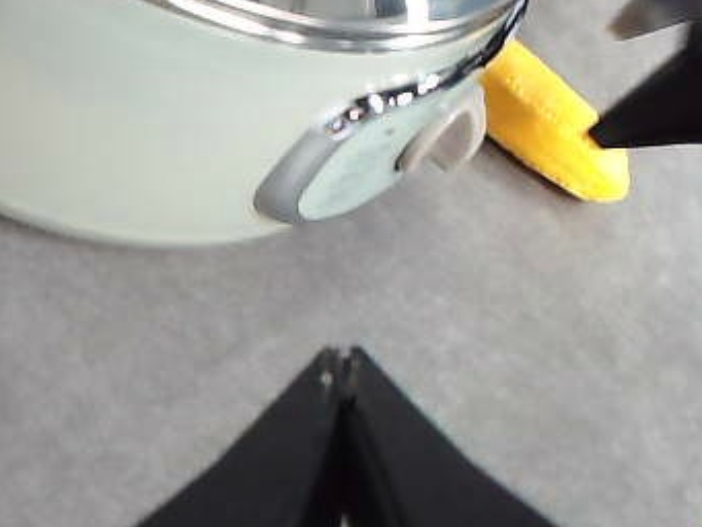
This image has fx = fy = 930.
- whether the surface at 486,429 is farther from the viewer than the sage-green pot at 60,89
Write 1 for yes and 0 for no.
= 1
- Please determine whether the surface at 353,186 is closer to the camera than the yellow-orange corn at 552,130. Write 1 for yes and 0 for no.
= 1
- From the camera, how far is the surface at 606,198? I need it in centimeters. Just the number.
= 45.9
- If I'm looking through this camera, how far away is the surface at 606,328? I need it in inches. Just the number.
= 17.1
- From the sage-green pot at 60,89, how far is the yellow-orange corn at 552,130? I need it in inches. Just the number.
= 10.1
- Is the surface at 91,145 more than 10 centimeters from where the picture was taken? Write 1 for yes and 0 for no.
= 1
